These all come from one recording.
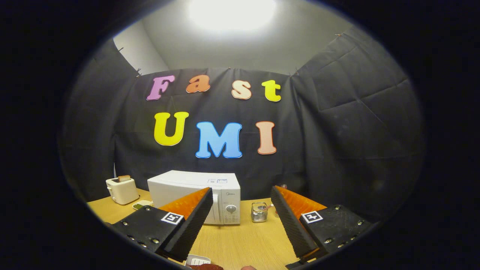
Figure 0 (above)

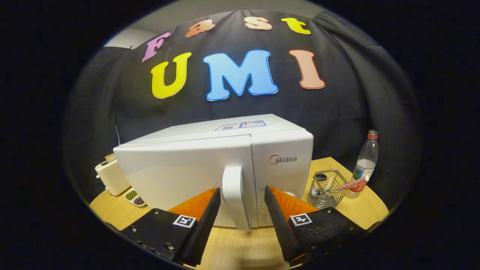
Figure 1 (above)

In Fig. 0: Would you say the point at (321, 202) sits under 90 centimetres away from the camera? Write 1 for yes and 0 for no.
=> 1
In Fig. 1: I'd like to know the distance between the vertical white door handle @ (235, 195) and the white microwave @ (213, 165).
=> 4.6 centimetres
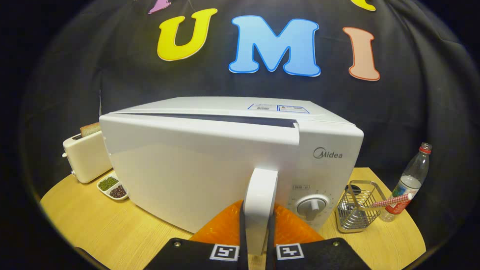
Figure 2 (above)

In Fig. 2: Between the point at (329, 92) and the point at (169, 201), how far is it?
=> 60.2 centimetres
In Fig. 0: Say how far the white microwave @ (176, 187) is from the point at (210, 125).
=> 61.1 centimetres
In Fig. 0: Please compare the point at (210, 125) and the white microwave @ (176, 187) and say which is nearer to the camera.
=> the white microwave @ (176, 187)
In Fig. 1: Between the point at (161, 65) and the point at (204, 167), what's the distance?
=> 83.3 centimetres
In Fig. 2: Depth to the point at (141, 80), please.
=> 63.7 centimetres
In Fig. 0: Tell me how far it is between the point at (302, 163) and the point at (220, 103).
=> 83.7 centimetres
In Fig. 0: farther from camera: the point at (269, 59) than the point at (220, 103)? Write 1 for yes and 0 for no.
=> 1
